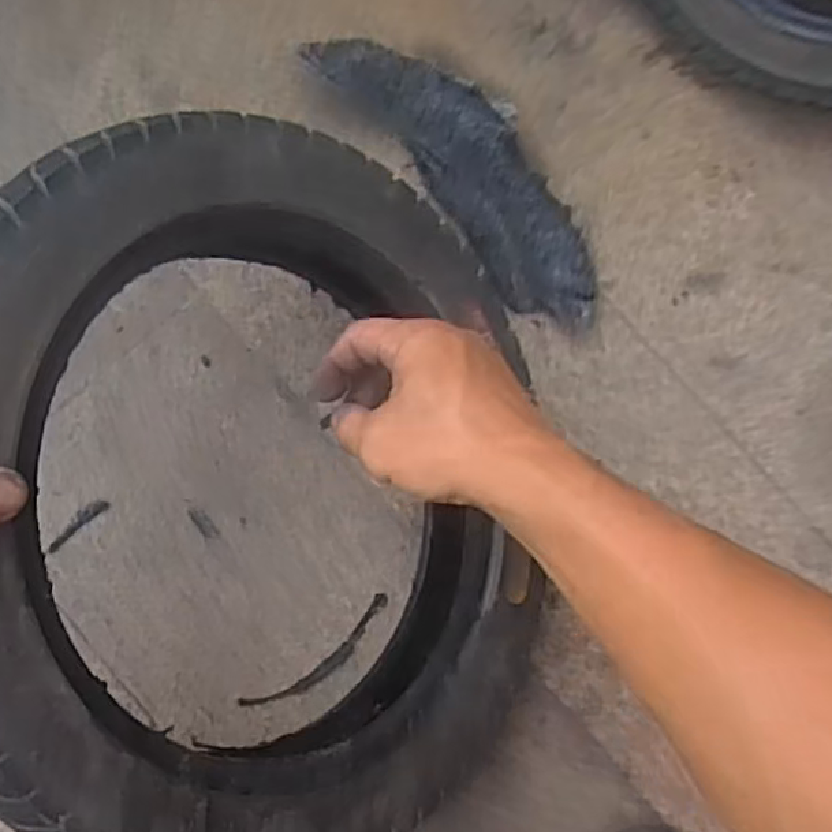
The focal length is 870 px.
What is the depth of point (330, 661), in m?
0.551
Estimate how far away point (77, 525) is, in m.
0.560
